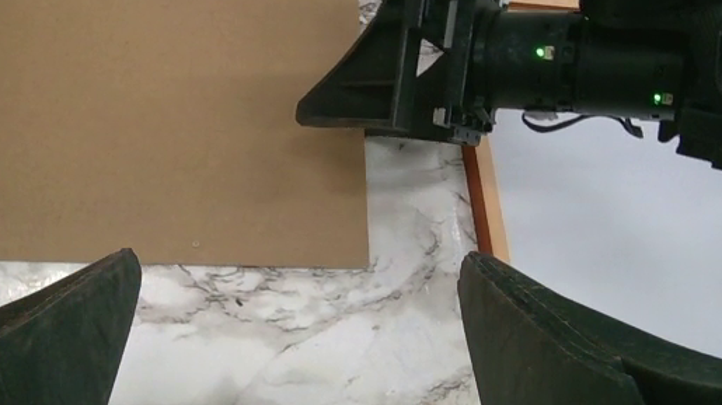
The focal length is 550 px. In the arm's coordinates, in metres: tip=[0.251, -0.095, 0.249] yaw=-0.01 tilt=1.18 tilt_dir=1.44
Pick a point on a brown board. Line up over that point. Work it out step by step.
Brown board: pixel (135, 16)
Where the gripper would land: (212, 324)
Offset right in the image: about -0.069 m
Offset up in the image: about 0.216 m
Image right, in the arm's axes = (cos(yaw), sin(yaw)) = (cos(-0.01), sin(-0.01)) = (1.000, -0.010)
Image up, in the arm's axes = (-sin(yaw), cos(yaw)) = (0.010, 1.000)
Move = offset right * image right + offset up * image up = -0.069 * (1.000, -0.010) + 0.216 * (0.010, 1.000) = (-0.067, 0.217) m
Goal = tip + move = (0.251, -0.095) + (-0.067, 0.217) = (0.184, 0.122) m
Length of the move = sqrt((-0.067)^2 + 0.217^2) = 0.227 m
Lined up already (within 0.02 m)? 0.227 >= 0.02, so no
